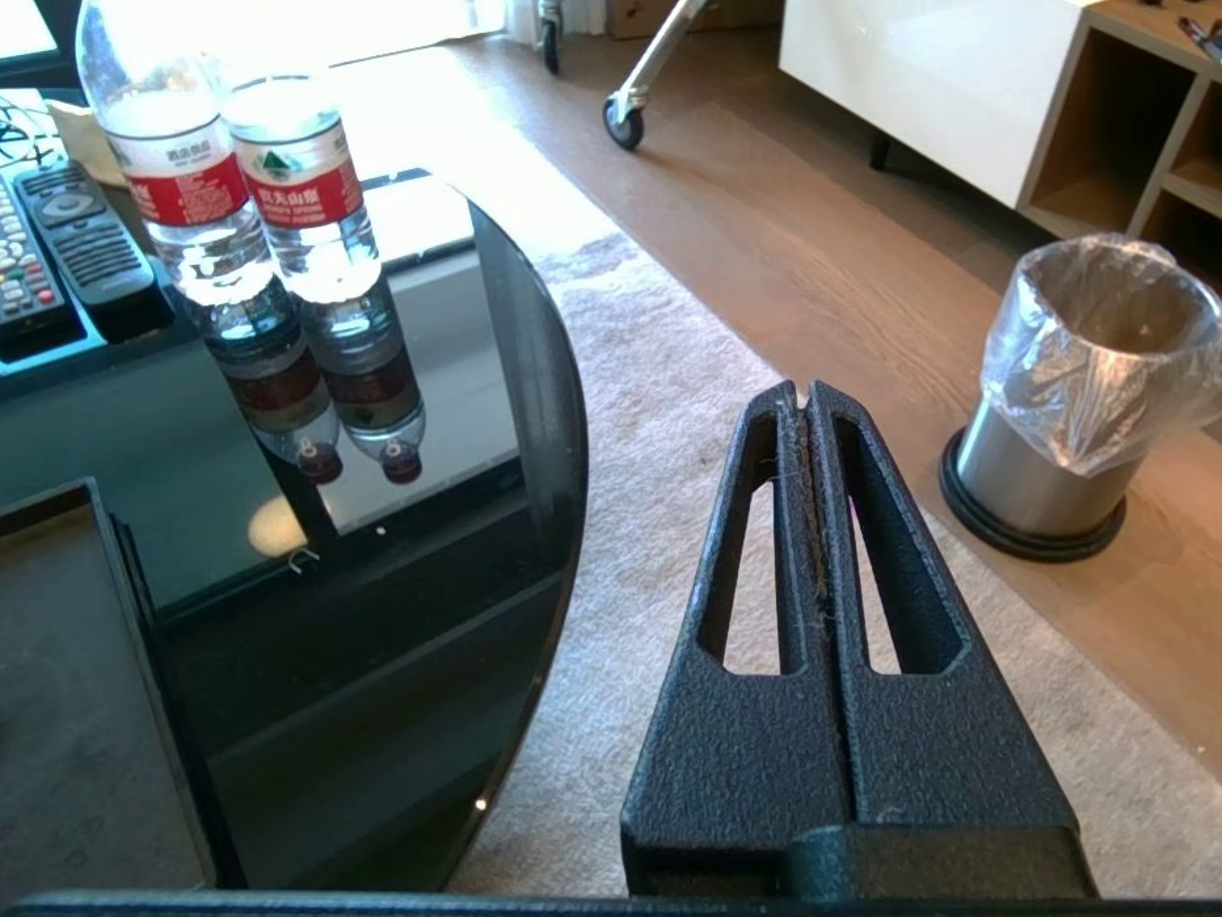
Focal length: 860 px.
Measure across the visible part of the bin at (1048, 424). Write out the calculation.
Actual span: about 36.8 cm
Edge pixels: (957, 516), (1196, 277)
Apparent span = sqrt((1196 - 957)^2 + (516 - 277)^2) = 338 px
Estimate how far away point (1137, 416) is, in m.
0.808
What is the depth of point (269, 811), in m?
0.338
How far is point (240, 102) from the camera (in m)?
0.453
